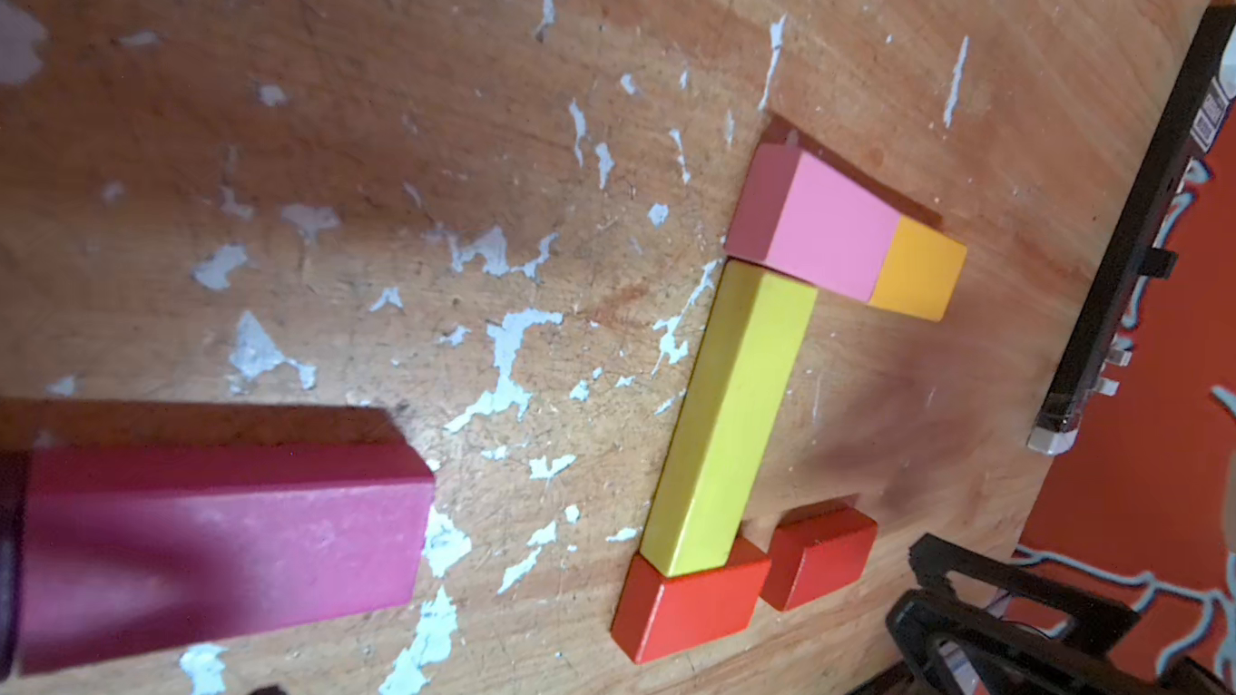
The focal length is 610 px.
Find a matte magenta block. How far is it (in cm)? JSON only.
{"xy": [177, 543], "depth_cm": 9.4}
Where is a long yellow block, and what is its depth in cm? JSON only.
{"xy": [764, 305], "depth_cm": 16.7}
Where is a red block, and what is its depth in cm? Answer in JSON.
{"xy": [819, 551], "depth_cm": 24.3}
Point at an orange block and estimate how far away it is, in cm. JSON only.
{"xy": [673, 614], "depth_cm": 19.1}
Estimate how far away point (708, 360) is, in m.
0.175
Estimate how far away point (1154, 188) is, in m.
0.371
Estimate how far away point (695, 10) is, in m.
0.138
